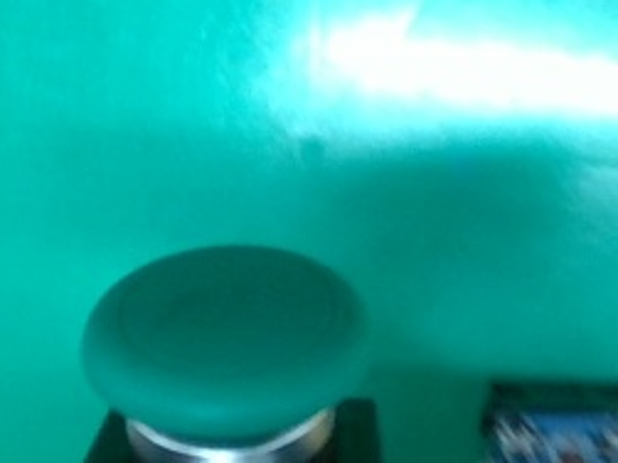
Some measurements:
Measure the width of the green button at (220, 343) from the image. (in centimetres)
4cm

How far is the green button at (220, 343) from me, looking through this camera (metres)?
0.13m

